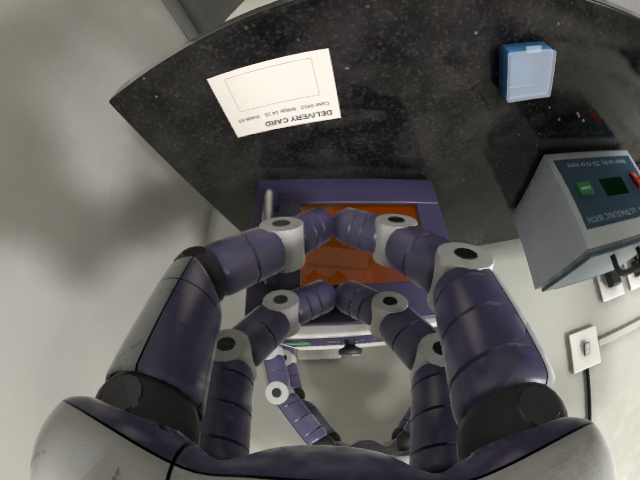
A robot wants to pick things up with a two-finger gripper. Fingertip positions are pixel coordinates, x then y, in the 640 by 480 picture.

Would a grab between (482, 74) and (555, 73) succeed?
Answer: Yes

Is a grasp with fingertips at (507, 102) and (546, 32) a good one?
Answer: Yes

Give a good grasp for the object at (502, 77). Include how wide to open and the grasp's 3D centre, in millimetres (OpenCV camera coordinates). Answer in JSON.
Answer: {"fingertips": [[486, 70], [553, 65]], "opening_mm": 76, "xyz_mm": [175, -149, 152]}

